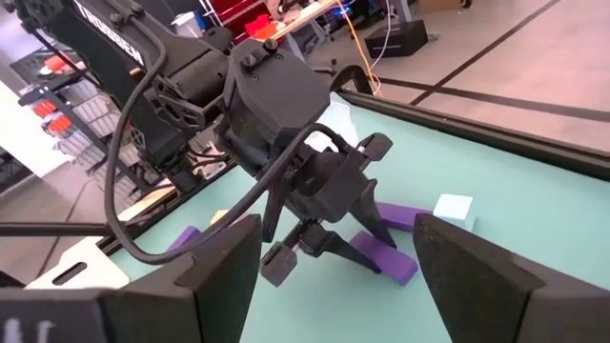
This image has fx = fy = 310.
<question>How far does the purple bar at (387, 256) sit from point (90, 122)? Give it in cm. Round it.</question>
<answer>The distance of point (90, 122) from the purple bar at (387, 256) is about 254 centimeters.</answer>
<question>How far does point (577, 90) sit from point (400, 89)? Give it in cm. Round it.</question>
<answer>The distance of point (400, 89) from point (577, 90) is about 108 centimeters.</answer>
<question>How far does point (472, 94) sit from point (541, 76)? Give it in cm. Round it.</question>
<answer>The distance of point (541, 76) from point (472, 94) is about 35 centimeters.</answer>
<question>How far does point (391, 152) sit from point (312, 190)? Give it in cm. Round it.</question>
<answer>The distance of point (312, 190) from point (391, 152) is about 24 centimeters.</answer>
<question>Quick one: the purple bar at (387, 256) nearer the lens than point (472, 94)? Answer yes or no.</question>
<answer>yes</answer>
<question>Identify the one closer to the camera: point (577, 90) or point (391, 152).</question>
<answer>Of point (577, 90) and point (391, 152), the camera is closer to point (391, 152).</answer>
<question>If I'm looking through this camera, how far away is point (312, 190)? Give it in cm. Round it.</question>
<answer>Measured from the camera, point (312, 190) is 25 centimeters away.</answer>
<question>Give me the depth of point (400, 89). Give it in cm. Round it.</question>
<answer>Point (400, 89) has a depth from the camera of 237 centimeters.</answer>
